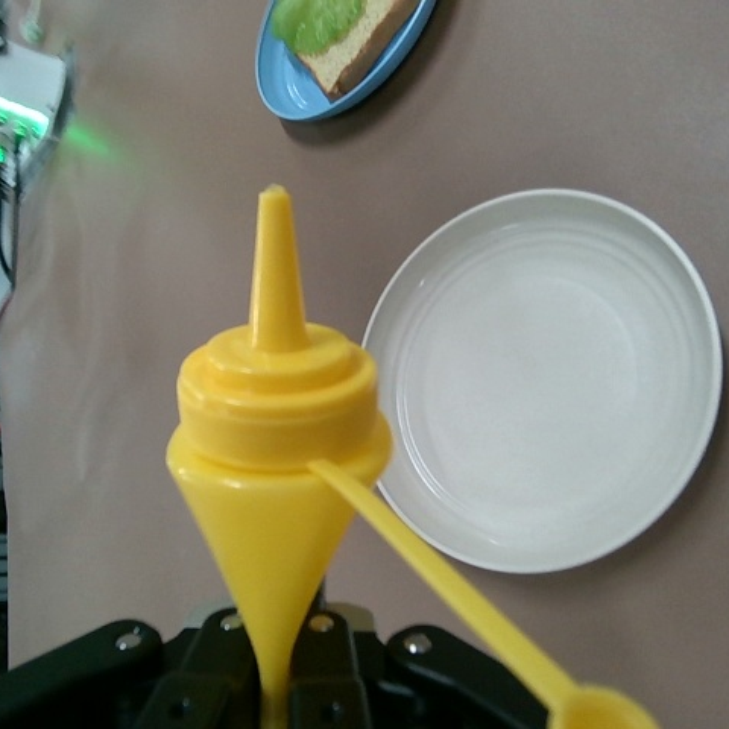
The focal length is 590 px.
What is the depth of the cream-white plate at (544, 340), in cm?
30.0
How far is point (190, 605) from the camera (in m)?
0.484
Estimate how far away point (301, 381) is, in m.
0.101
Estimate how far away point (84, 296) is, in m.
0.739
